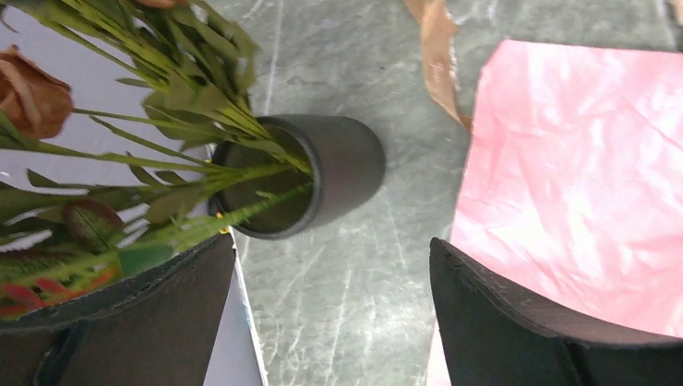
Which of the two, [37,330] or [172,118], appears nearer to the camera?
[37,330]

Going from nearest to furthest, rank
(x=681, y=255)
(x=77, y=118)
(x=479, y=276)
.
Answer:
1. (x=479, y=276)
2. (x=77, y=118)
3. (x=681, y=255)

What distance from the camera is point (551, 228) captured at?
39.1cm

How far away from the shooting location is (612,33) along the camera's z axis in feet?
1.20

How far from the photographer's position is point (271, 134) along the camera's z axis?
0.778 ft

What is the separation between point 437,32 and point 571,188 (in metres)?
0.20

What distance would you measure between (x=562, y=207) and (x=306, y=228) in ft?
0.94

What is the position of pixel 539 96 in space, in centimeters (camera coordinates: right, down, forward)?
(18.9, -9.2, 37.7)

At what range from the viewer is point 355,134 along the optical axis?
13.12 inches

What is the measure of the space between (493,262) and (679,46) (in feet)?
0.85

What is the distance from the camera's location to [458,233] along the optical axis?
412 mm

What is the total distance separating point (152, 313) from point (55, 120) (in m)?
0.13

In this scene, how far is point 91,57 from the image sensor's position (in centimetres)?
36.7

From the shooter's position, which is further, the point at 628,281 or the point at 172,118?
the point at 628,281

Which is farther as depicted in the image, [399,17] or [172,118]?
[399,17]

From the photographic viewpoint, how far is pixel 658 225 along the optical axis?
37.1cm

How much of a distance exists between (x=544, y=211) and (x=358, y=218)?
0.19 meters

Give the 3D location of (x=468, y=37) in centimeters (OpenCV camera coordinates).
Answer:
(12.5, -15.4, 39.2)

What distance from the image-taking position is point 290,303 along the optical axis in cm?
46.6

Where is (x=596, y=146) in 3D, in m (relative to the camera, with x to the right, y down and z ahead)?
(0.244, -0.045, 0.375)

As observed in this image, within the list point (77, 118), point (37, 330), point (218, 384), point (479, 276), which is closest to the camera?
point (37, 330)

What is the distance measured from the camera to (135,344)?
0.262 feet

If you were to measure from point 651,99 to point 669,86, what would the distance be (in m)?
0.02
